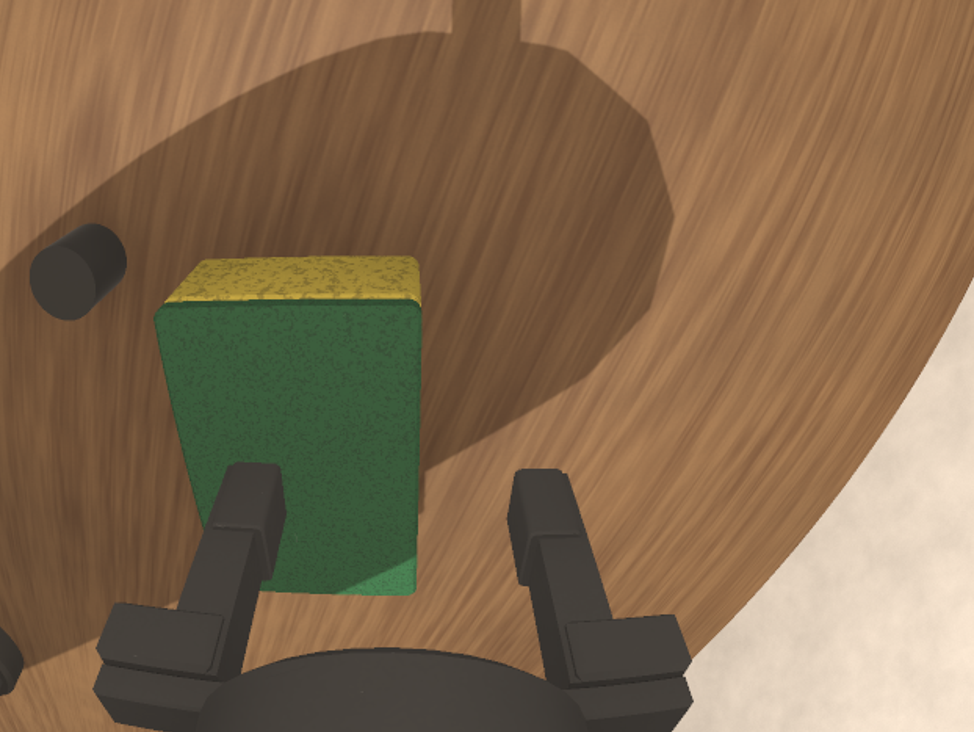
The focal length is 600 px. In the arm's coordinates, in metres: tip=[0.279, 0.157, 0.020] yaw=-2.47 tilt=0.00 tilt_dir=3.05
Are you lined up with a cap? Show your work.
Cap: at (77, 271)
Going straight down, the gripper lands at: (398, 427)
Error right in the picture ~ -0.088 m
Error up in the picture ~ 0.037 m
Picture right, in the arm's axes = (cos(yaw), sin(yaw)) = (cos(-2.47), sin(-2.47)) = (-0.783, -0.622)
Picture up, in the arm's axes = (-sin(yaw), cos(yaw)) = (0.622, -0.783)
Move = error right * picture right + error up * picture up = -0.088 * (-0.783, -0.622) + 0.037 * (0.622, -0.783) = (0.092, 0.026) m
New position = tip + move = (0.279, 0.157) + (0.092, 0.026) = (0.371, 0.183) m
Distance to move = sqrt(0.092**2 + 0.026**2) = 0.096 m
Lined up (within 0.02 m)? 0.096 >= 0.02, so no
